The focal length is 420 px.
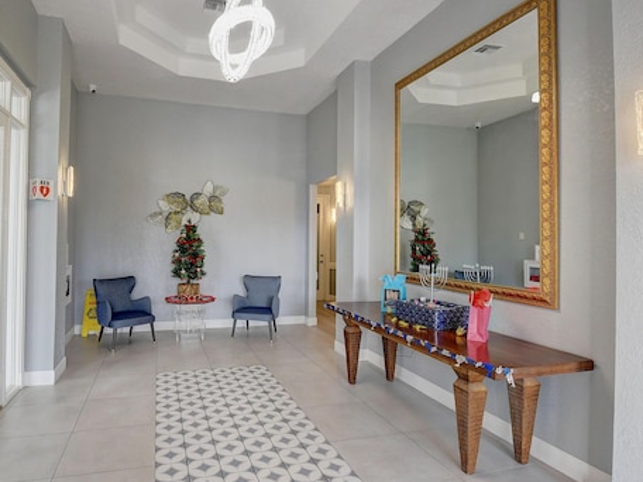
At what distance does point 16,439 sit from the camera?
267 cm

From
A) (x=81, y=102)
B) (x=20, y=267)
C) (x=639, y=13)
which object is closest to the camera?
(x=639, y=13)

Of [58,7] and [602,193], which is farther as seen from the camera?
[58,7]

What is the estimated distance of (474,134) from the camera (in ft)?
11.7

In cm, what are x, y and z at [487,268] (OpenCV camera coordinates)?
(126, 22, 344)

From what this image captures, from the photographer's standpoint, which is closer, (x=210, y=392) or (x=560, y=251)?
(x=560, y=251)

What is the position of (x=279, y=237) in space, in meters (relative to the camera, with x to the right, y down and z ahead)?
(-0.73, -0.06, 7.02)

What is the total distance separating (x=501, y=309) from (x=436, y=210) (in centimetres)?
110

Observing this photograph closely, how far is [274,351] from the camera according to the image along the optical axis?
17.3 ft

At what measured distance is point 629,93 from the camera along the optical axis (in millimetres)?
2270

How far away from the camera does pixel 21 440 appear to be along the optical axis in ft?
8.72

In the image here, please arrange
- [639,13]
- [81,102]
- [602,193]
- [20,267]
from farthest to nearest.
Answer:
[81,102] → [20,267] → [602,193] → [639,13]

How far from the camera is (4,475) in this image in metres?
2.24

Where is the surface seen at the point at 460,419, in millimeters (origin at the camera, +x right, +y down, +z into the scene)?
(835, 1097, 2684)

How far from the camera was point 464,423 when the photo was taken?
263 centimetres

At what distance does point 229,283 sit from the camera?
665cm

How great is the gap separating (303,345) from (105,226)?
3.45 m

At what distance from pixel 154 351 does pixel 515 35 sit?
15.9ft

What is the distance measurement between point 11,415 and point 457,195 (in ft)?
13.4

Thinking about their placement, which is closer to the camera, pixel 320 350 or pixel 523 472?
pixel 523 472

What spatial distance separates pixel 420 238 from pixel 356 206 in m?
1.07

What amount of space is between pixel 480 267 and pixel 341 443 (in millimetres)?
1731

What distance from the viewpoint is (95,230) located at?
5911mm
